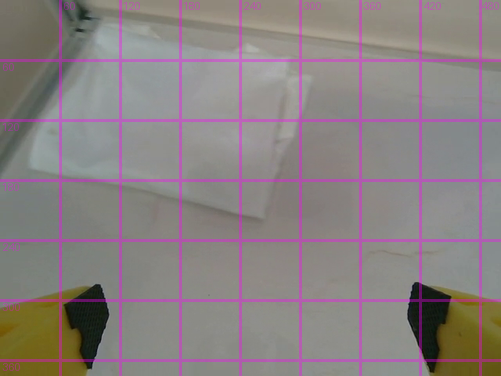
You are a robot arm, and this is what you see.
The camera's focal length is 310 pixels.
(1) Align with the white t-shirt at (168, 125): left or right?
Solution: left
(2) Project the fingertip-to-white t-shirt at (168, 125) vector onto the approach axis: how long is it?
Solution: 298 mm
